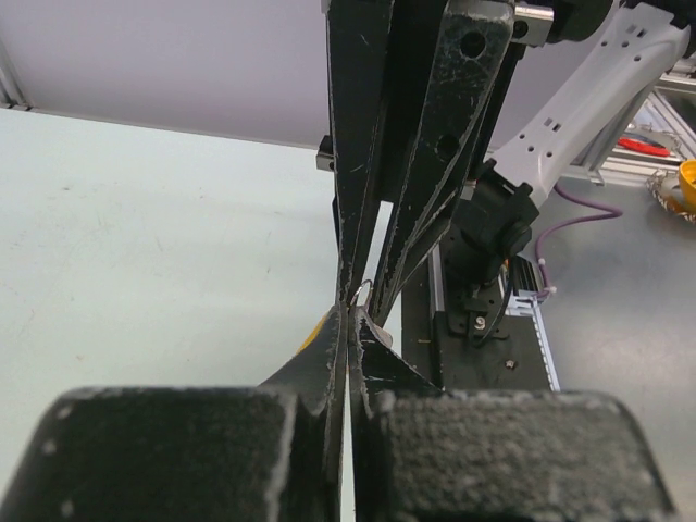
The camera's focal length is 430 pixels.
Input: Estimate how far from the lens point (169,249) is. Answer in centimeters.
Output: 52.4
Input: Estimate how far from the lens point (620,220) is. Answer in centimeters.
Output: 67.0
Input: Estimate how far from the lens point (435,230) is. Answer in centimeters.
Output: 19.1
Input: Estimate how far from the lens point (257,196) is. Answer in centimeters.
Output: 61.1
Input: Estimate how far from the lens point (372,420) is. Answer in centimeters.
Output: 4.5
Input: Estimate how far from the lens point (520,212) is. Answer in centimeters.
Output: 42.2
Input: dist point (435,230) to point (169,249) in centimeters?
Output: 42.5
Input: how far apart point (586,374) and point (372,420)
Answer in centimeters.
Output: 50.7
